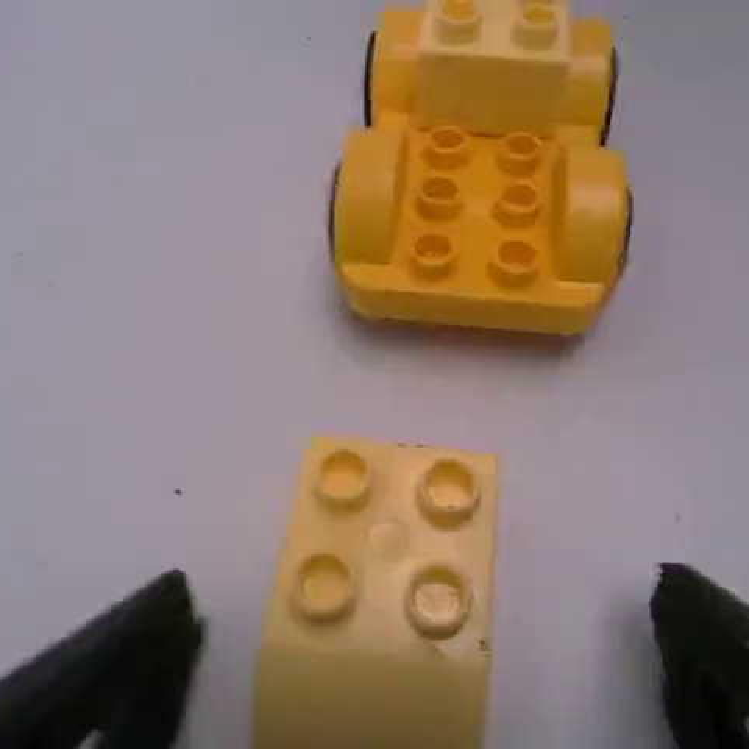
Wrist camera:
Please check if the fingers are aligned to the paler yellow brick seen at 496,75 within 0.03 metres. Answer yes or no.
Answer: No
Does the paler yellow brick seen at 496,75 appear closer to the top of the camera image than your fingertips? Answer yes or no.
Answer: Yes
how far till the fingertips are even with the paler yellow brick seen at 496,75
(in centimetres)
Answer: 7.4
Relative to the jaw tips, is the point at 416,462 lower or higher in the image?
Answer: Higher
